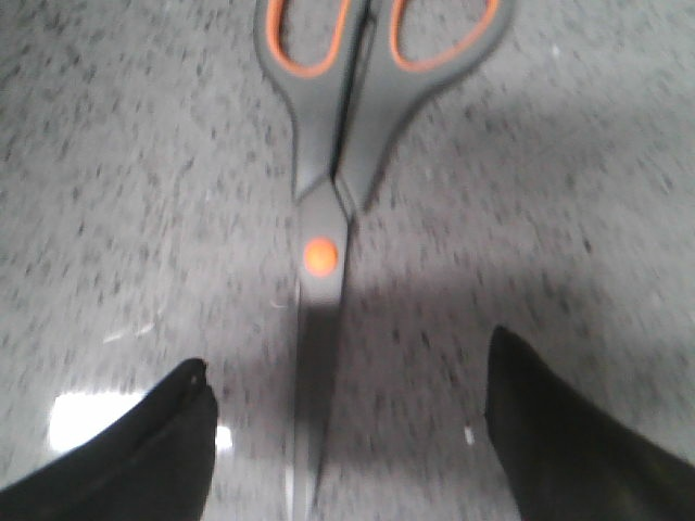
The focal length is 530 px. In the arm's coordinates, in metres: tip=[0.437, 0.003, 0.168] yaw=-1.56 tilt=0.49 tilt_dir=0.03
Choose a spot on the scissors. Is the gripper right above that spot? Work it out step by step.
Scissors: pixel (349, 118)
Spot straight below the gripper: (358, 371)
Gap right in the picture ~ -0.001 m
Gap up in the picture ~ 0.079 m
Picture right, in the arm's axes = (cos(yaw), sin(yaw)) = (cos(-1.56), sin(-1.56)) = (0.011, -1.000)
Picture up, in the arm's axes = (-sin(yaw), cos(yaw)) = (1.000, 0.011)
Move = gap right * picture right + gap up * picture up = -0.001 * (0.011, -1.000) + 0.079 * (1.000, 0.011) = (0.079, 0.002) m
Goal = tip + move = (0.437, 0.003) + (0.079, 0.002) = (0.516, 0.005) m
Distance to move = sqrt(0.079**2 + 0.002**2) = 0.079 m
Lined up (within 0.02 m)? 0.079 >= 0.02, so no
